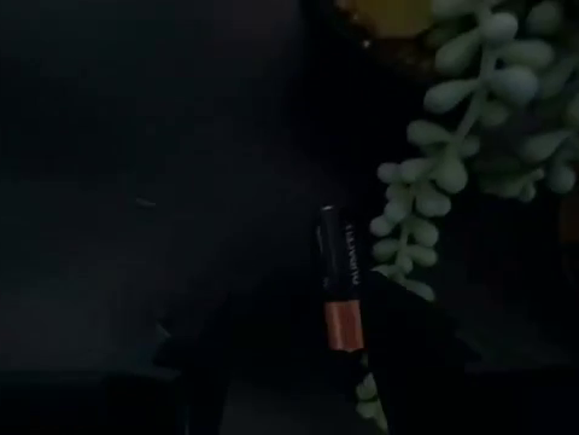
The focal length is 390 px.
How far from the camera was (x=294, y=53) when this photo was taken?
0.526ft

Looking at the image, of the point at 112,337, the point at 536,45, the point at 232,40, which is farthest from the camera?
the point at 232,40

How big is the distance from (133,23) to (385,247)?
0.136 metres

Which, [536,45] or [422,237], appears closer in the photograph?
[536,45]

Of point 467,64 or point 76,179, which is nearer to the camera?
point 467,64

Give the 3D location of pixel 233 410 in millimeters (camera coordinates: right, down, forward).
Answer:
(-20, 69, 138)

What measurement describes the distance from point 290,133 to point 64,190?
92mm

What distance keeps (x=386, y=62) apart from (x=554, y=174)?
54mm

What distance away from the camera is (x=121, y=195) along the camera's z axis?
0.485 ft

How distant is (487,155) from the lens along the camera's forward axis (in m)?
0.116

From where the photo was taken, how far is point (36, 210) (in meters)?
0.145

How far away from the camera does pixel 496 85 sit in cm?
9.4

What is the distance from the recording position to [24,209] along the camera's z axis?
14.5 cm

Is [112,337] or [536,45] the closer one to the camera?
[536,45]

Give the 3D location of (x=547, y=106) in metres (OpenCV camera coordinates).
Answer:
(0.062, -0.027, 0.101)

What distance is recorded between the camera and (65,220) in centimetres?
14.5

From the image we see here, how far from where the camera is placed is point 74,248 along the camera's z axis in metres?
0.144

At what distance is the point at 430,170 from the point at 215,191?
0.077 meters

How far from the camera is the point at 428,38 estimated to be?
0.099 meters

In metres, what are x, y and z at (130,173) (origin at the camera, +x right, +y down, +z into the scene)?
(-0.062, -0.017, 0.149)

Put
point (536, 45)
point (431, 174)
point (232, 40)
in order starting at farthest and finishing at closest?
point (232, 40) > point (431, 174) > point (536, 45)

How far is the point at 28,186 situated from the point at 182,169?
0.204 ft

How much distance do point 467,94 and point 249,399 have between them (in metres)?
0.118
